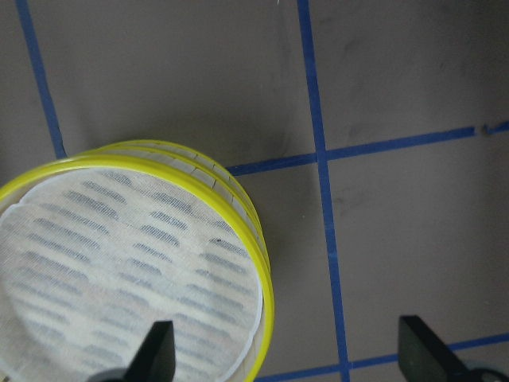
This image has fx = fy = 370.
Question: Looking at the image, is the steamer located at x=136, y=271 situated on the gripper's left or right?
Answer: The steamer located at x=136, y=271? left.

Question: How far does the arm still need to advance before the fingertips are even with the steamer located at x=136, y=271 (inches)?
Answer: The steamer located at x=136, y=271: 4.8 inches.

